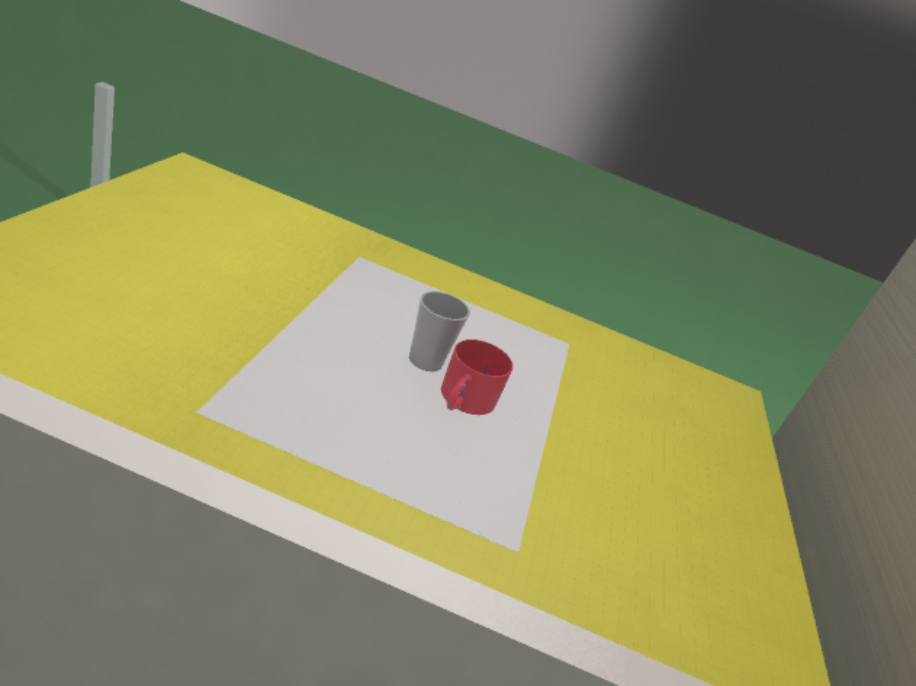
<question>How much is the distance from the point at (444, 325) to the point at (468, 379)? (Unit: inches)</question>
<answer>3 inches.</answer>
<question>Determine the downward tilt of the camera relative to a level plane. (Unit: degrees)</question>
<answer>31°.</answer>
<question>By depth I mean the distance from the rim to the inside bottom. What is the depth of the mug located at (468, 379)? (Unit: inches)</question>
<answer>2 inches.</answer>
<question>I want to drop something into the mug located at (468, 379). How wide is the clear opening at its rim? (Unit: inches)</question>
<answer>3 inches.</answer>
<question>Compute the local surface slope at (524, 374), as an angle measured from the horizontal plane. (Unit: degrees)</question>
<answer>0°.</answer>
